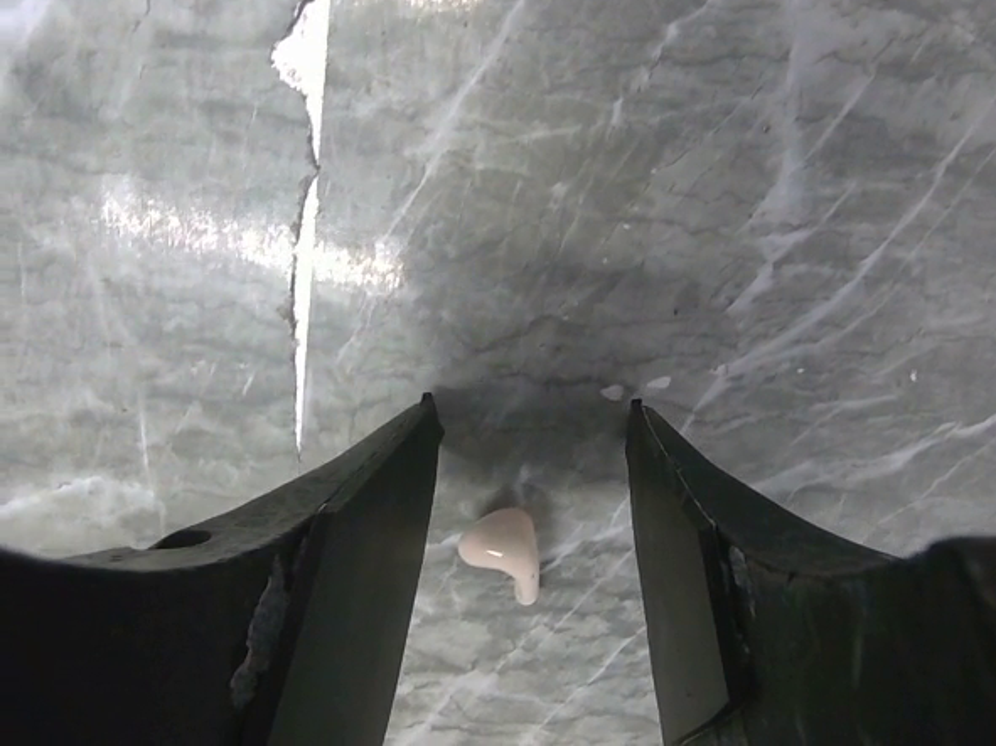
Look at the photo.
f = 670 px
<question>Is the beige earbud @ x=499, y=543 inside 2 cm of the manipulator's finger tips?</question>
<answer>no</answer>
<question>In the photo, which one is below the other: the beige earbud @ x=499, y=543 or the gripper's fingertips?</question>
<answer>the beige earbud @ x=499, y=543</answer>
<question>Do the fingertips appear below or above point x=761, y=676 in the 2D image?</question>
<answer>above</answer>
